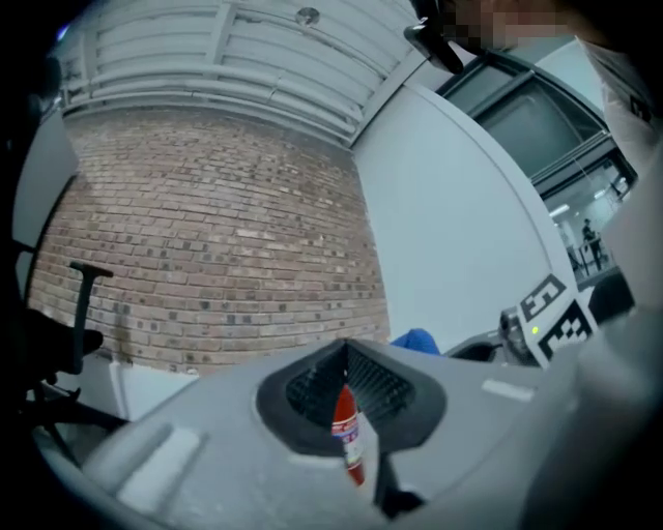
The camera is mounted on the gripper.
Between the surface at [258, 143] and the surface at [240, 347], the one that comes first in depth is the surface at [240, 347].
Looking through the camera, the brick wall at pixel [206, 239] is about 650 mm away.
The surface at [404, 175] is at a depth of 1080 mm.
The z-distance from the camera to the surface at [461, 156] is 694 mm.
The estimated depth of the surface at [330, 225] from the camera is 1098 mm.
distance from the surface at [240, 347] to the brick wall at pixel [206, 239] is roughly 549 mm
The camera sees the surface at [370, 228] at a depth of 1314 mm.
